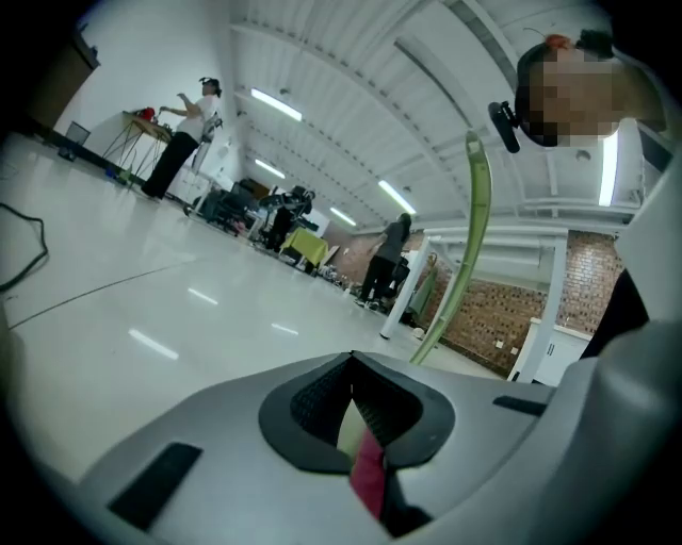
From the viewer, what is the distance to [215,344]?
0.22 meters

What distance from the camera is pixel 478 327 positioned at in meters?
2.07

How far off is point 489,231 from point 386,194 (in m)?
4.04

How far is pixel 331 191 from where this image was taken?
17.539 ft

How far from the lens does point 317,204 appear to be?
6.27 metres

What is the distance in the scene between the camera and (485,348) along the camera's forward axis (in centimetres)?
184.7

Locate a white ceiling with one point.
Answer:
(352, 73)

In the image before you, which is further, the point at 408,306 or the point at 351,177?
the point at 351,177

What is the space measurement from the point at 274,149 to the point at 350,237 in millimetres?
4550

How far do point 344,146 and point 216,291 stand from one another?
3.97m

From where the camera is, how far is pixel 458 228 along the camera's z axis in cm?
78.5

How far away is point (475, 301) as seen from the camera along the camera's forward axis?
2.29 metres

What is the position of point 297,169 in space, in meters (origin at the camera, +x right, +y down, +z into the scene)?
(-1.679, -3.523, 4.827)

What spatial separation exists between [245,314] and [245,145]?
6.53m

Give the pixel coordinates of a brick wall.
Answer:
[497, 314]

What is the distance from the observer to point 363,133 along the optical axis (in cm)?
254.6

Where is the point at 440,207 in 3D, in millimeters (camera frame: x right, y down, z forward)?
(2271, -1604, 3447)

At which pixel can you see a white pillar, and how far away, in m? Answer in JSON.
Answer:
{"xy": [406, 297], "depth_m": 0.948}

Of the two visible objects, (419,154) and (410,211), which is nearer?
(419,154)

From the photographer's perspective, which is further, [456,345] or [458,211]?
[458,211]
